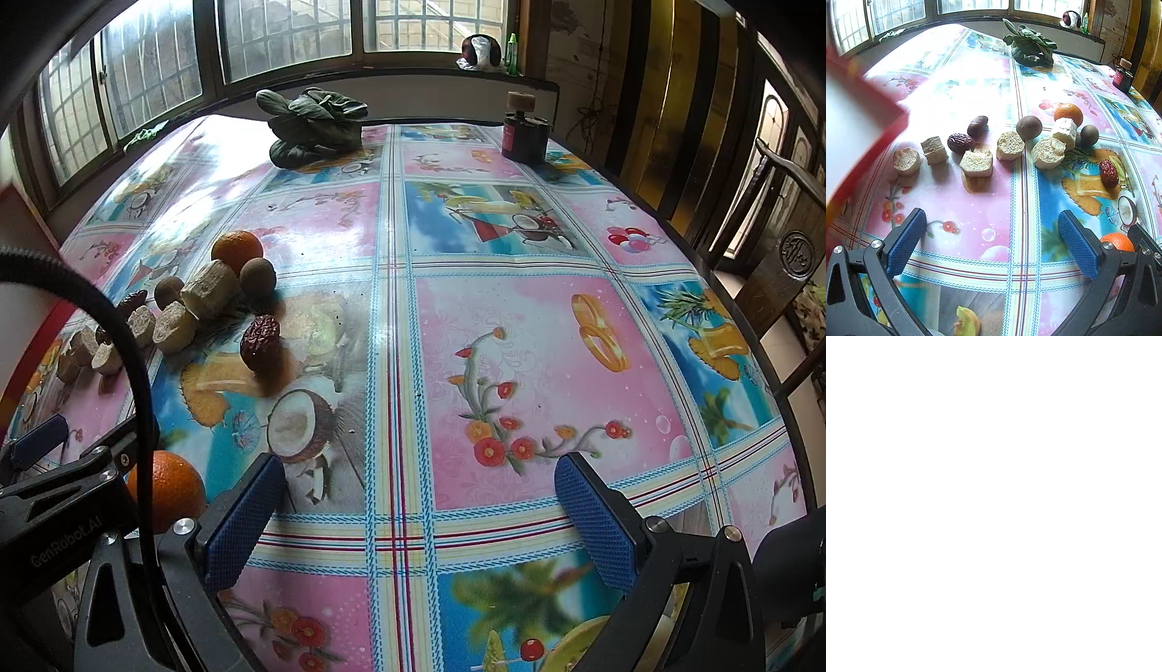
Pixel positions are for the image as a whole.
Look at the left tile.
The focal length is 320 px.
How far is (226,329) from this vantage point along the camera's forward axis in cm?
15.6

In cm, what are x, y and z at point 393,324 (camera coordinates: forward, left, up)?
(15.6, 1.1, 2.2)

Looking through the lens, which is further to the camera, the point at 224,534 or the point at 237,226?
the point at 237,226

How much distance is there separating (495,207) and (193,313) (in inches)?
9.14

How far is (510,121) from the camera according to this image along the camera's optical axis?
28.6 centimetres

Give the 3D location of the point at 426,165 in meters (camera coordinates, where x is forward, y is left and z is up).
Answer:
(0.295, -0.011, 0.220)

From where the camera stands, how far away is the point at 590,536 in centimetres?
7.8

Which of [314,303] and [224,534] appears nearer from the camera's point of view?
[224,534]

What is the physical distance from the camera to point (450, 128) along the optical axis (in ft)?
1.349

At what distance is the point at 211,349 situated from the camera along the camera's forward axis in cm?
14.8

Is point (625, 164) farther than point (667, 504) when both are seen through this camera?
Yes

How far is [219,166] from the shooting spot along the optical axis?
1.036 feet

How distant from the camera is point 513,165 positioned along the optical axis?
0.310 metres

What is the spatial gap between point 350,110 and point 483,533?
475mm

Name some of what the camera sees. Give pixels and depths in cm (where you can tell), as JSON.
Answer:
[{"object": "dark jar", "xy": [524, 137], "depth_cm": 29.0}, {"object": "fruit", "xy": [237, 249], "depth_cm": 15.8}, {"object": "date", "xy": [259, 336], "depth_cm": 13.4}, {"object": "wooden chair", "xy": [785, 248]}]

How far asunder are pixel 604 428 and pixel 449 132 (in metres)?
0.481

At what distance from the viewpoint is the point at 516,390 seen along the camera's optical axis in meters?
0.133

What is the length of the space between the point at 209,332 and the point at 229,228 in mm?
131
